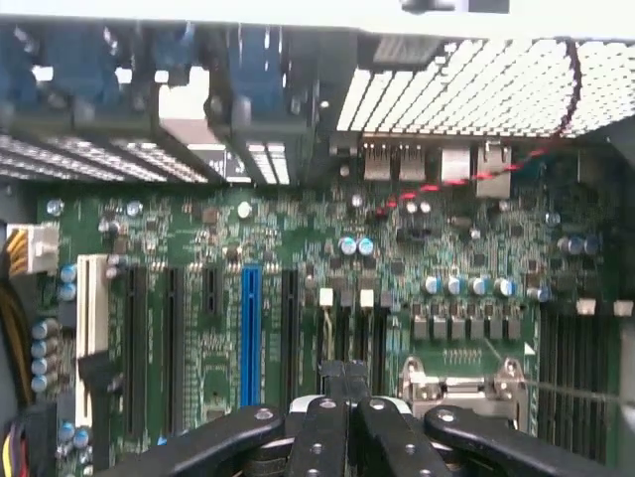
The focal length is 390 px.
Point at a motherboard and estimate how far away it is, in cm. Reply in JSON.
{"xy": [216, 295], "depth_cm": 20.3}
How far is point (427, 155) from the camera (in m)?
0.202
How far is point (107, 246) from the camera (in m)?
0.208
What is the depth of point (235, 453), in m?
0.084
